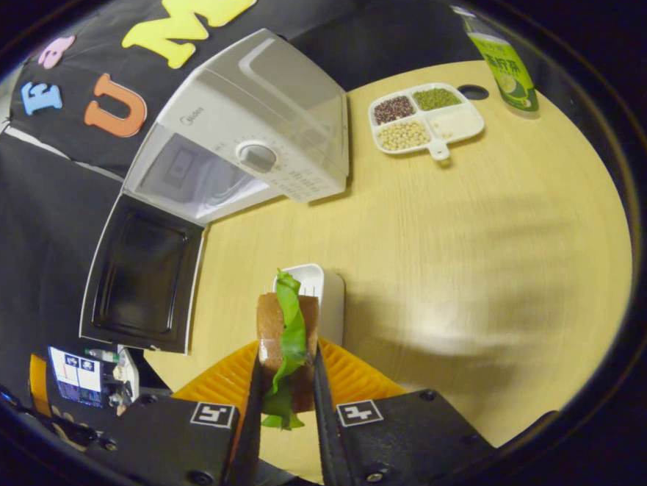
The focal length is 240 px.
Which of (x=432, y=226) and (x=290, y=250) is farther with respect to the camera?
(x=290, y=250)

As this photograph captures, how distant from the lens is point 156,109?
0.525 meters

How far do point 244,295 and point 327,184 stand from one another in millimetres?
240

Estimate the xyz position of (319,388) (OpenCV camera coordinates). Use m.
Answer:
(0.001, 0.074, 0.087)

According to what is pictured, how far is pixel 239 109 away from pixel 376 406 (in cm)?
26.5

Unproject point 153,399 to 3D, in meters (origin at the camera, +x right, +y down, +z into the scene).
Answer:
(-0.060, 0.068, 0.051)

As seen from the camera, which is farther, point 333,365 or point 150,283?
point 150,283

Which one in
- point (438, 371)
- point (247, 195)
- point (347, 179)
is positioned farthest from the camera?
point (247, 195)

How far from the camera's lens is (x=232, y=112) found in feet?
0.614

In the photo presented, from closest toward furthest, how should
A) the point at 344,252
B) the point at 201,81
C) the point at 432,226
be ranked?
the point at 201,81
the point at 432,226
the point at 344,252

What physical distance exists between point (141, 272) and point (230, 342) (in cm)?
24.9

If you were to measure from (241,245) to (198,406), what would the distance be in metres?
0.395

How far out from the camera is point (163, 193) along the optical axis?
414 millimetres

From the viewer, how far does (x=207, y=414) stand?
0.053 metres

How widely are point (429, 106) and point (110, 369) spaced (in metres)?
1.632

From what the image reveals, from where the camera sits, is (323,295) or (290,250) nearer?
(323,295)

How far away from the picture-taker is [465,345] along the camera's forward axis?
0.178m

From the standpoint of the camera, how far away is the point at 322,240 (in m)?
0.334

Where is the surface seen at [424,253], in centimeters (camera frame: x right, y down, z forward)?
(11.4, 1.2, 24.7)

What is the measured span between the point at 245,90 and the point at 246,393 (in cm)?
26.4

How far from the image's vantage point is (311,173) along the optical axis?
11.09 inches

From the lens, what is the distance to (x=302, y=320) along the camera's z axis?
0.393ft

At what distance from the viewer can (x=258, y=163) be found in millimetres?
253
